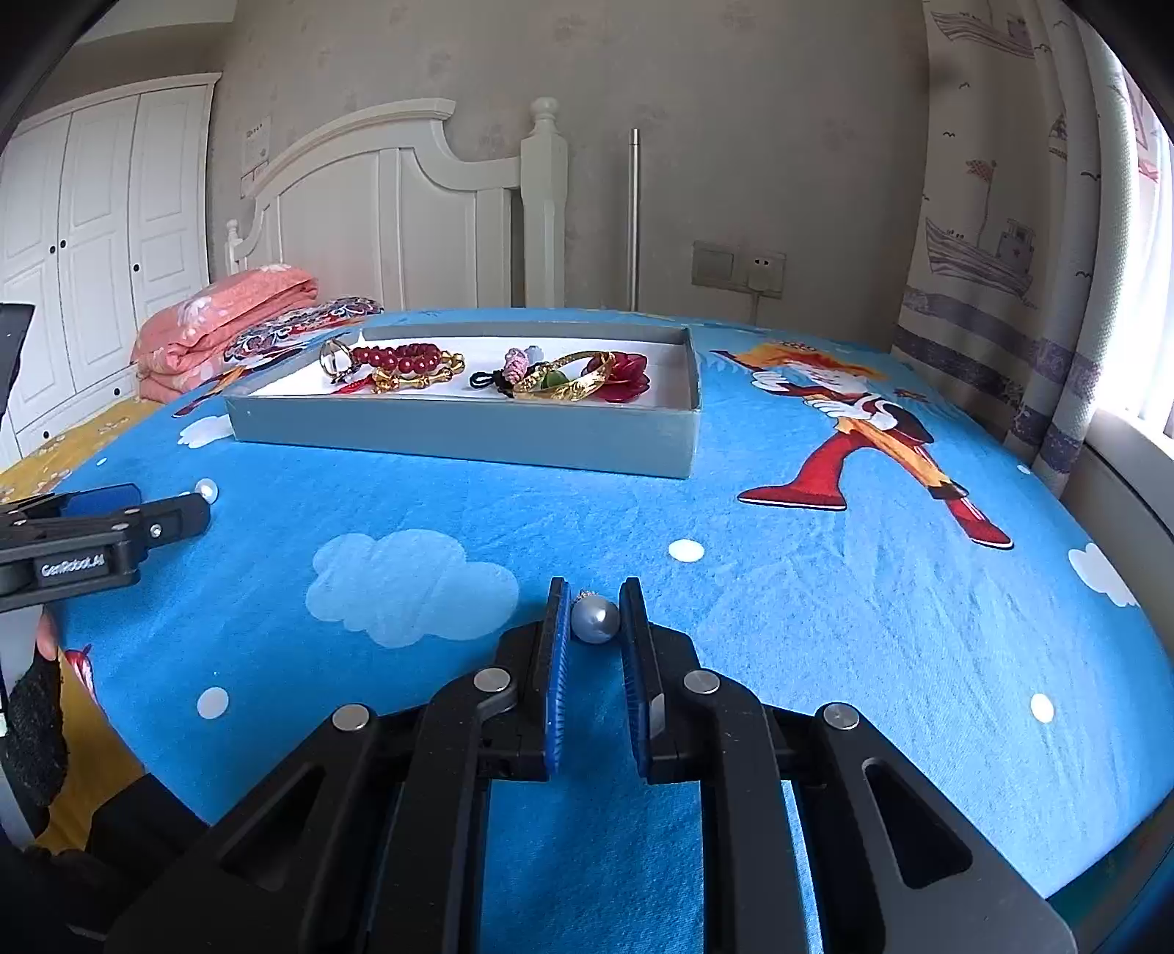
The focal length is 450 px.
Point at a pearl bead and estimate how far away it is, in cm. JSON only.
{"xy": [595, 621], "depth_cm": 11.8}
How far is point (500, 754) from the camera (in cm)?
6.2
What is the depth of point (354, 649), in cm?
11.6
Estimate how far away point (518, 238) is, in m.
0.863
